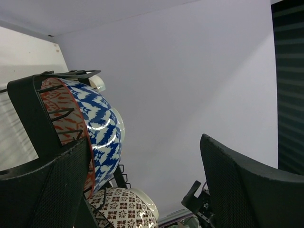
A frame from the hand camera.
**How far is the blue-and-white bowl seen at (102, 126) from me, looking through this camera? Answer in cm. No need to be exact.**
15 centimeters.

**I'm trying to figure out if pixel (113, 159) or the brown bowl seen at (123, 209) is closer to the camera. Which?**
Pixel (113, 159).

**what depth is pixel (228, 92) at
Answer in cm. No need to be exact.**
91 centimeters.

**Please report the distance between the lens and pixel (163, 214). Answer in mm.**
1059 millimeters.

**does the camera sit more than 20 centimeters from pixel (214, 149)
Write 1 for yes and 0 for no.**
0

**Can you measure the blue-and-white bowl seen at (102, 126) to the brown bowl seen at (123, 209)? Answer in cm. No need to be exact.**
10 centimeters.

